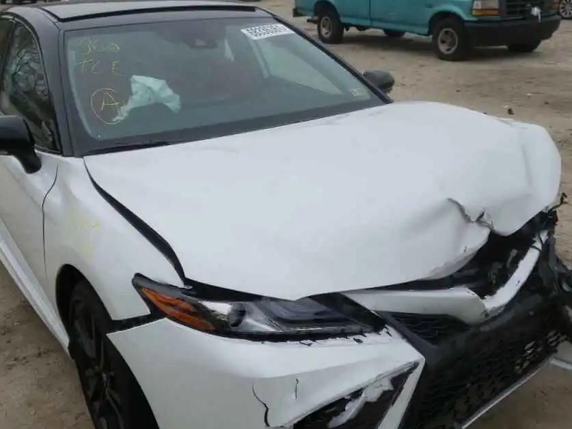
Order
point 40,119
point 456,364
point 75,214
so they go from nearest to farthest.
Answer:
point 456,364, point 75,214, point 40,119

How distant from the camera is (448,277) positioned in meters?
2.23

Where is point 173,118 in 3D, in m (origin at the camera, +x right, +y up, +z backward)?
(-0.48, 0.42, -3.02)

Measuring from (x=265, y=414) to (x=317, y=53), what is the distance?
2.30m

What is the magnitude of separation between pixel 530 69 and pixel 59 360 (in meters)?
9.47

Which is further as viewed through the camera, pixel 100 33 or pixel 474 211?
pixel 100 33

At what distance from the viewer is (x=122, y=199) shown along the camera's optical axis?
2.36m

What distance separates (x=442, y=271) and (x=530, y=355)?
0.56 metres

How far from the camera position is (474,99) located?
895cm

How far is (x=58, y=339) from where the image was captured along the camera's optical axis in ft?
9.54

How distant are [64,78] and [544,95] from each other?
7.43 meters

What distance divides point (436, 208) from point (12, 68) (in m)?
2.38

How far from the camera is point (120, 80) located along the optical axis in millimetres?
3092

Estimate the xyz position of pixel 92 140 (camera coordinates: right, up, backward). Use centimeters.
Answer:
(-77, 29, -279)

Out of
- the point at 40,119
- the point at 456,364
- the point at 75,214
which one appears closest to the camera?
the point at 456,364

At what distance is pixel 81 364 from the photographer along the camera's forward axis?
2706 mm

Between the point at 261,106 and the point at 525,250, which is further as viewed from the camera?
the point at 261,106

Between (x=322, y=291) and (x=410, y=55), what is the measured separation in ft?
37.0

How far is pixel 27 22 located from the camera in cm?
350

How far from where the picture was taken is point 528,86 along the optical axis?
960 cm

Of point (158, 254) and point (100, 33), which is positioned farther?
point (100, 33)

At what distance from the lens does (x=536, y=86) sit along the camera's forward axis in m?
9.59

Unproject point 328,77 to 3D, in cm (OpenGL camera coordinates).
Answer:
(21, 70, -356)
